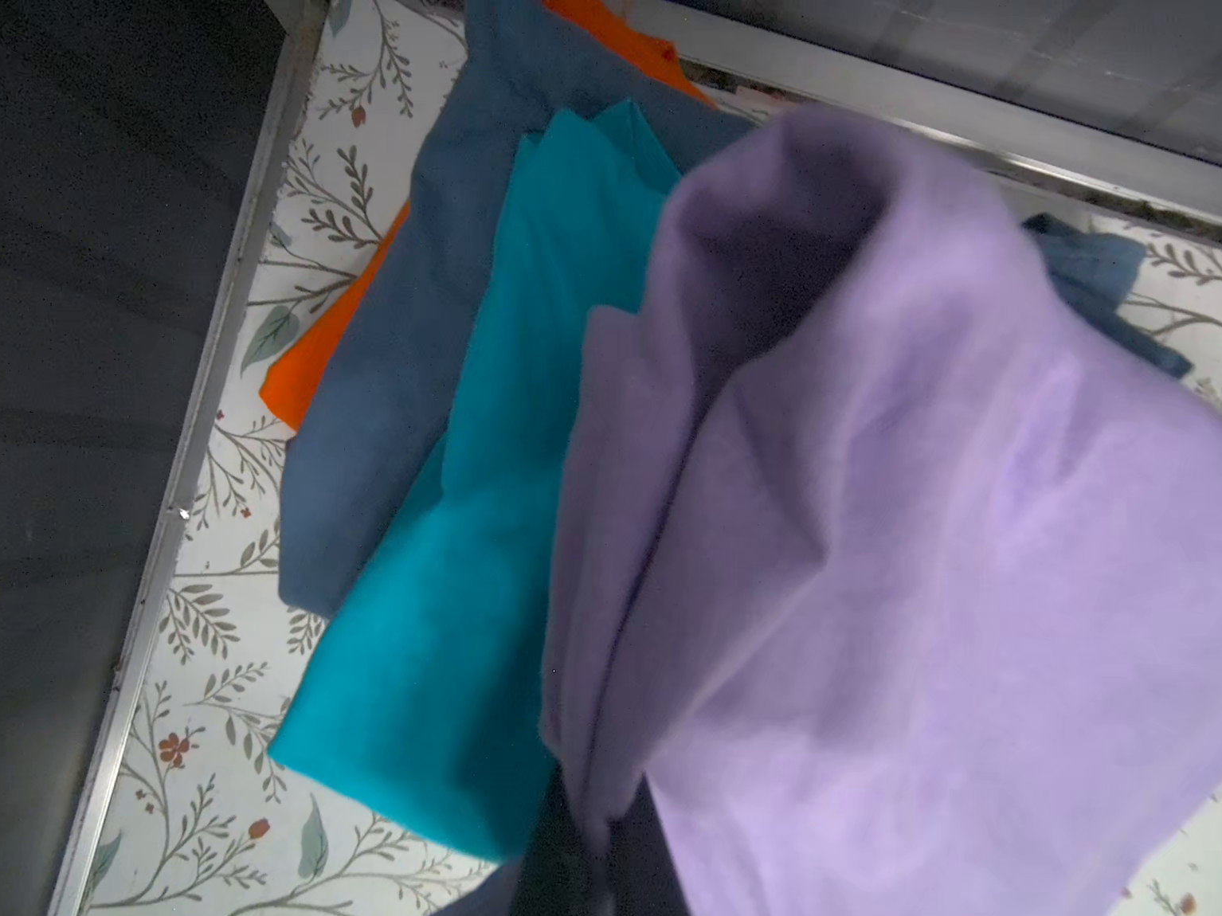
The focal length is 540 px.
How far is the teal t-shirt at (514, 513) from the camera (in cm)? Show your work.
True size ≈ 19.5 cm
Endpoints: (390, 817), (664, 151)
Size in the image = √((664 - 390)² + (817 - 151)²) = 720 px
Distance = focal length · true size / size in the image = 540 · 19.5 / 720 = 14.6 cm
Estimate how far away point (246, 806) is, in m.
0.23
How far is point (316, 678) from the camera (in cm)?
14.3
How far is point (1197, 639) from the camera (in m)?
0.11
